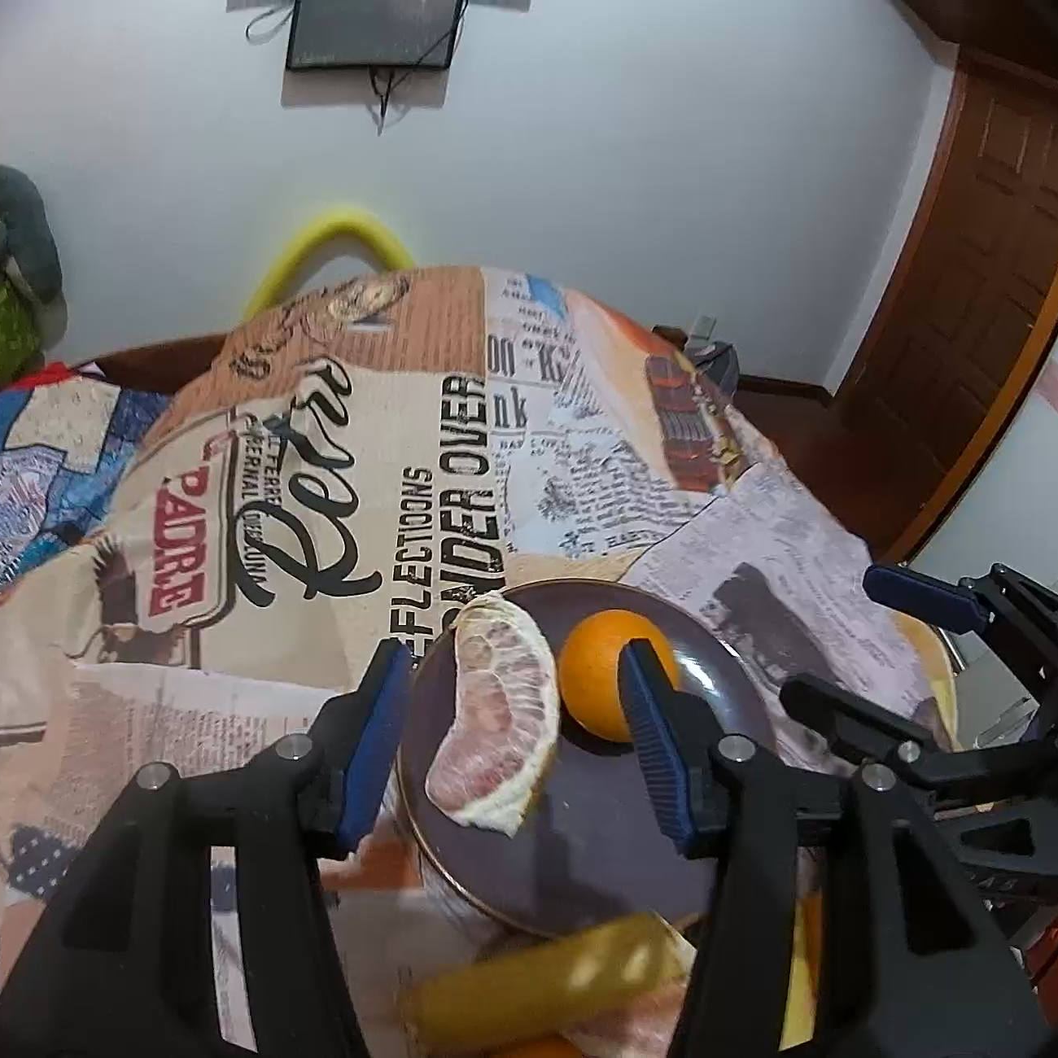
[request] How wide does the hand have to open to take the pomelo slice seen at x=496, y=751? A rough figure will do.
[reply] 48 millimetres.
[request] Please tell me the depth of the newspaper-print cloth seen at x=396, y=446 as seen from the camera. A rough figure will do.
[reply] 408 millimetres.
